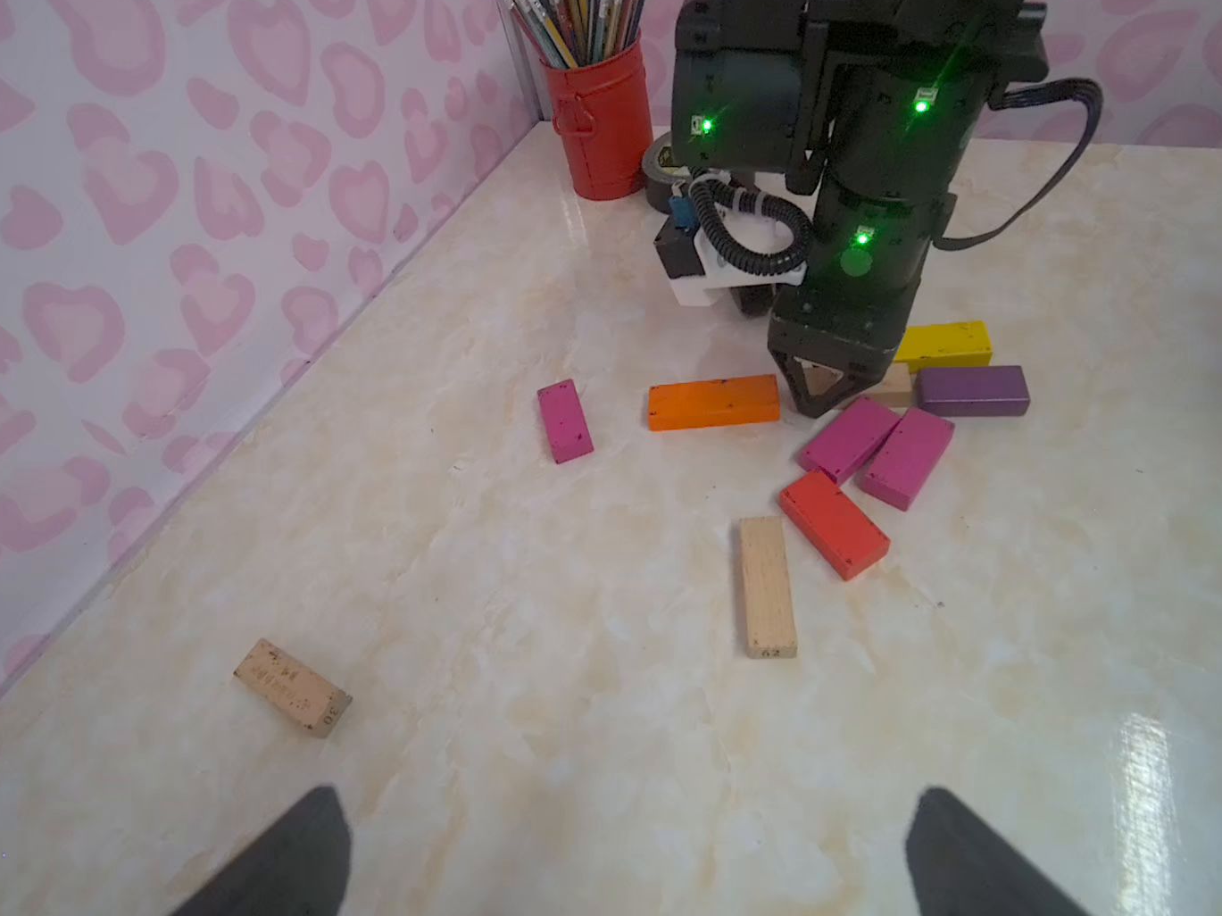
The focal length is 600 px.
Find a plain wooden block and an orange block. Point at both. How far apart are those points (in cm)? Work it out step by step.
Plain wooden block: at (773, 642), depth ≈ 31.1 cm
Orange block: at (851, 541), depth ≈ 33.3 cm
Gap in the image plane ≈ 6.7 cm
Depth gap = 33.3 − 31.1 = 2.2 cm
Total distance = √(gap in the image plane² + depth gap²) = √(6.7² + 2.2²) = 7.1 cm
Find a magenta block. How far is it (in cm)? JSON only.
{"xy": [916, 445], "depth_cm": 35.7}
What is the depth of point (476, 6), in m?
0.646
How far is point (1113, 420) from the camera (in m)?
0.357
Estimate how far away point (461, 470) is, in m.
0.441
